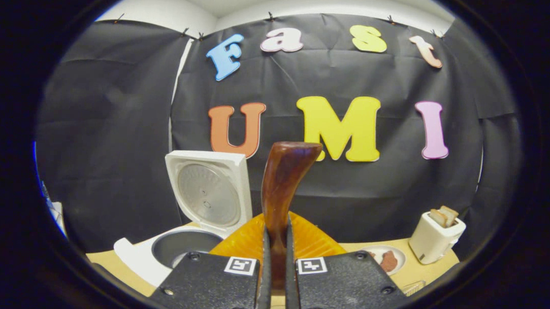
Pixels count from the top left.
Comparing the surface at x=170, y=224 and the wooden spoon at x=283, y=182, the smaller distance from the camera belongs to the wooden spoon at x=283, y=182.
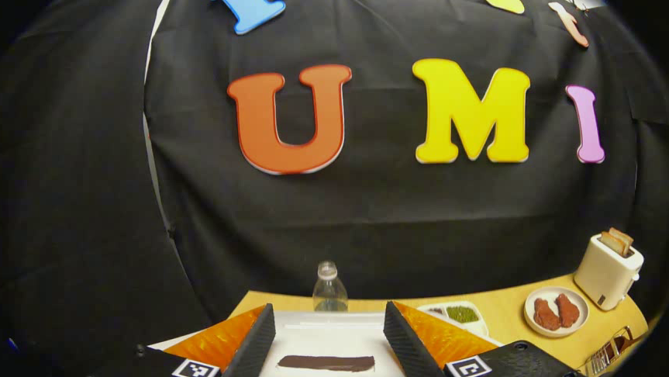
Comparing the surface at x=450, y=304 and the surface at x=265, y=326, the smaller distance from the camera belongs to the surface at x=265, y=326.
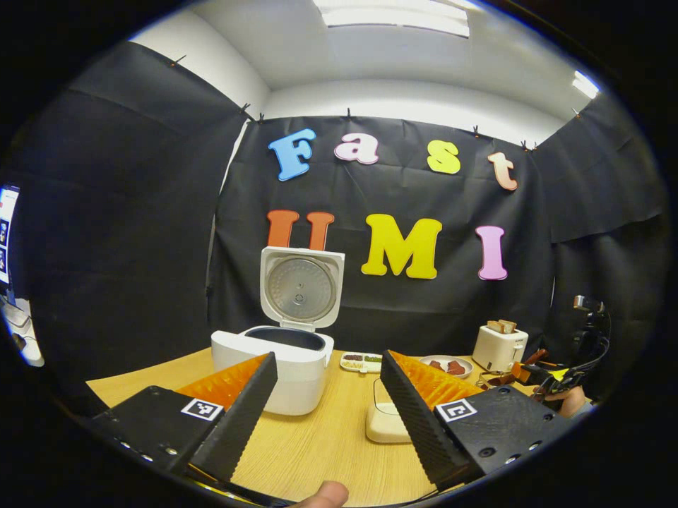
Comparing the white rice cooker at x=283, y=367 and the surface at x=414, y=141, the smaller distance from the camera belongs to the white rice cooker at x=283, y=367.
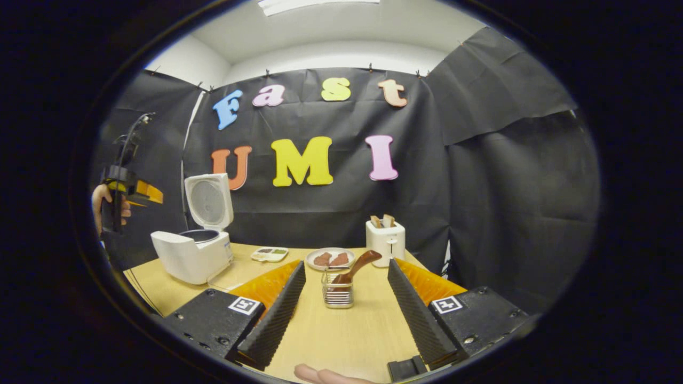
Comparing the wooden spoon at x=357, y=266 and the surface at x=261, y=196, the smaller distance from the camera belongs to the wooden spoon at x=357, y=266.
